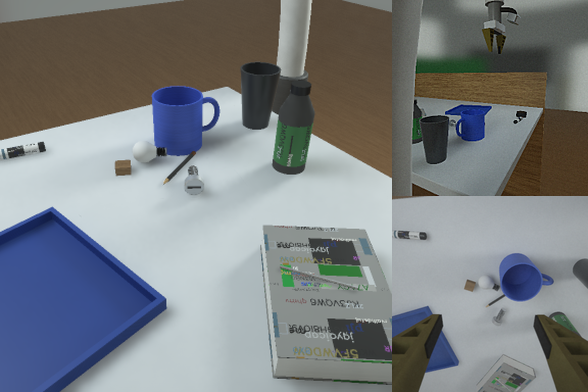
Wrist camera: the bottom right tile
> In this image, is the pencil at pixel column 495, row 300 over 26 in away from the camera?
no
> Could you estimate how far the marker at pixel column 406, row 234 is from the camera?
14.1 in
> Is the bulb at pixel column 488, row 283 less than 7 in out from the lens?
no
